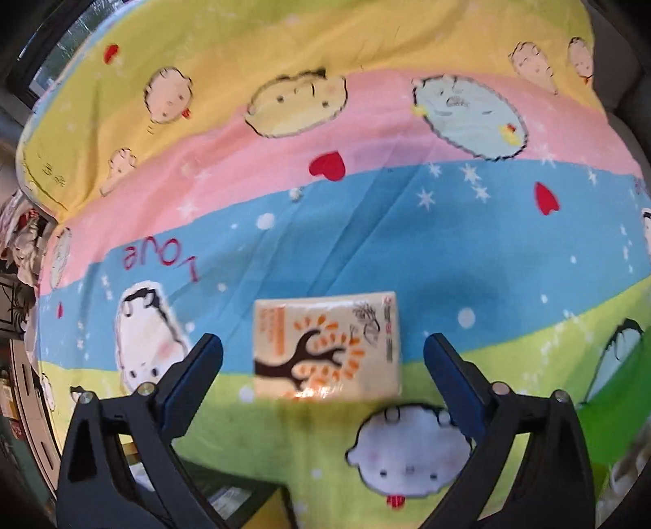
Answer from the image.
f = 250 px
### Estimate the camera's range to the blanket @ (366, 228).
142 mm

### depth from camera for the surface at (408, 344)
123 mm

### Estimate depth: the surface at (198, 252).
159 mm

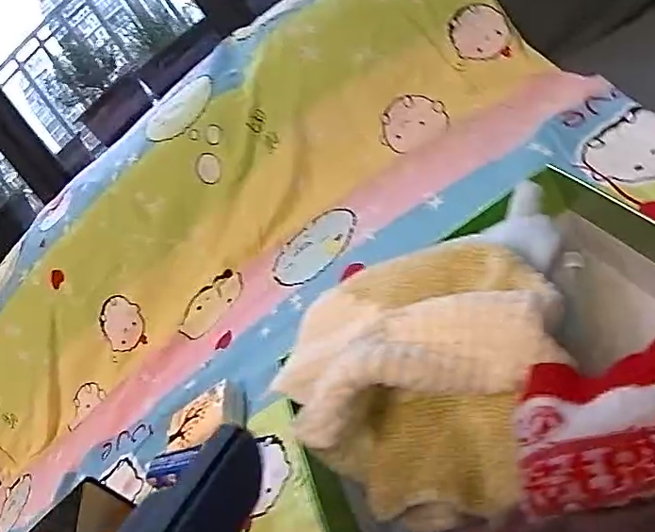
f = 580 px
### Estimate the camera's range to the red-and-white knitted sock @ (613, 437).
152 mm

### depth from camera for the surface at (98, 509)
355 mm

### Estimate depth: the cream-yellow towel @ (433, 371).
207 mm

